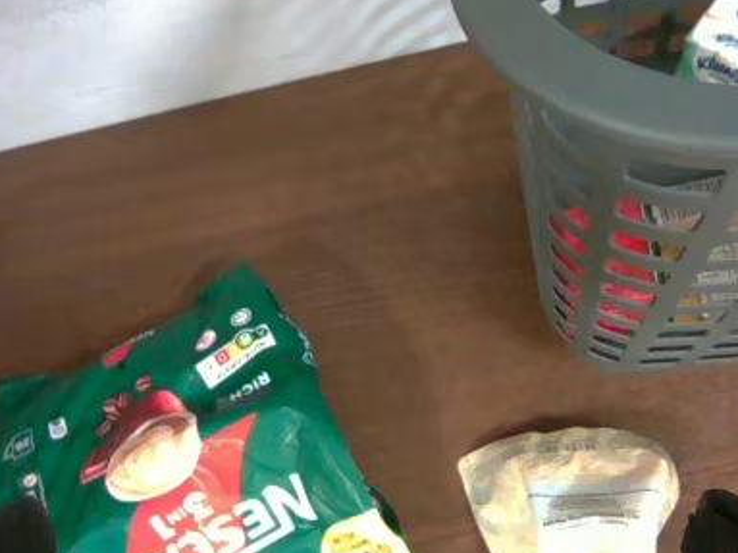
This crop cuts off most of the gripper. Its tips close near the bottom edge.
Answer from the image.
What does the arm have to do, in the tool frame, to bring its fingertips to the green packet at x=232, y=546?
Left by 82 mm / down by 190 mm / forward by 175 mm
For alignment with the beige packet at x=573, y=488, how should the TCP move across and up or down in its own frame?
Right by 99 mm / down by 157 mm
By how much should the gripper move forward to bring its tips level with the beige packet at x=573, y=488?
Roughly 183 mm
